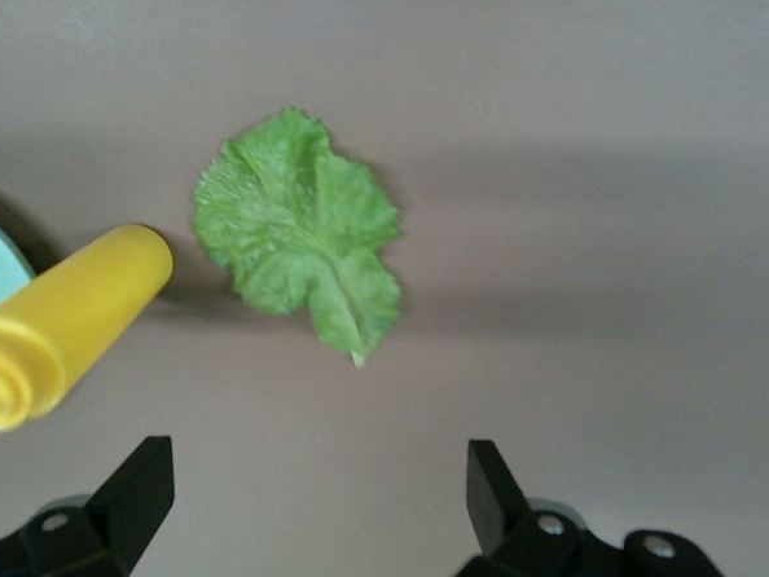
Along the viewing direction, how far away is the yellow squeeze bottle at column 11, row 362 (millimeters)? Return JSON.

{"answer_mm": 185}

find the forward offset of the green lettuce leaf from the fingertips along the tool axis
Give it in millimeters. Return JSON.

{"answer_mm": 150}

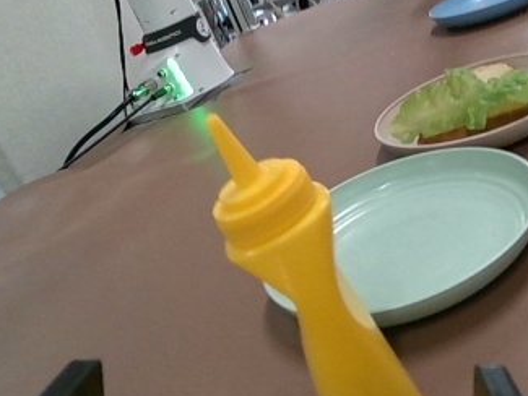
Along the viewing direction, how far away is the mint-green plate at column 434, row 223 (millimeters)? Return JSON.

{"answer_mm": 448}

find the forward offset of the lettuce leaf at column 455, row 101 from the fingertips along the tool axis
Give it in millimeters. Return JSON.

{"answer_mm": 399}

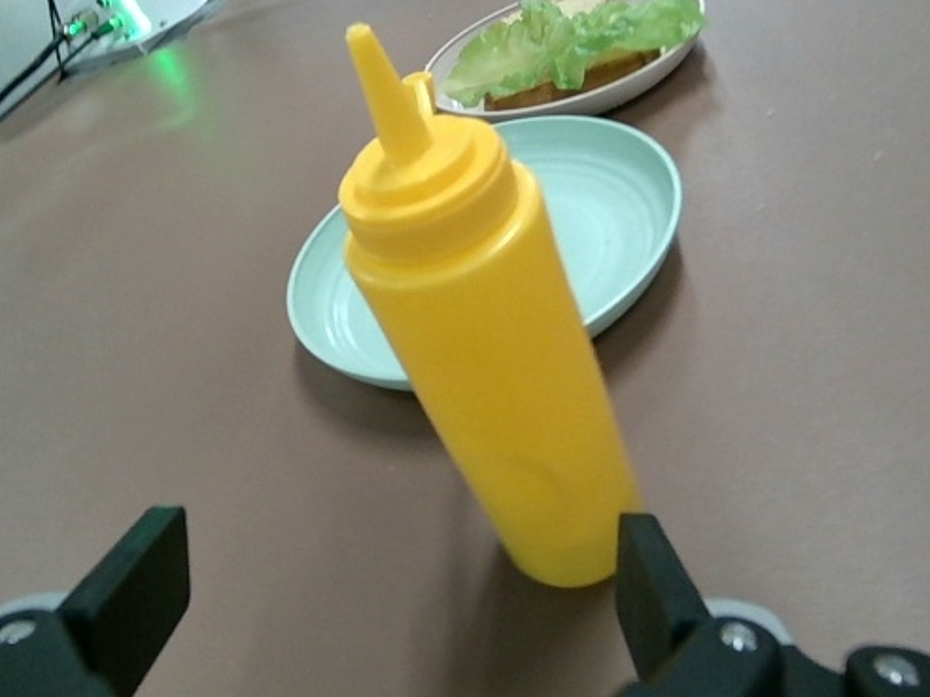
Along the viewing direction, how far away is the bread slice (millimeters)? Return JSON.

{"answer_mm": 454}

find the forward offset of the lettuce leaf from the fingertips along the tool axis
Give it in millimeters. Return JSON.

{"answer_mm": 319}

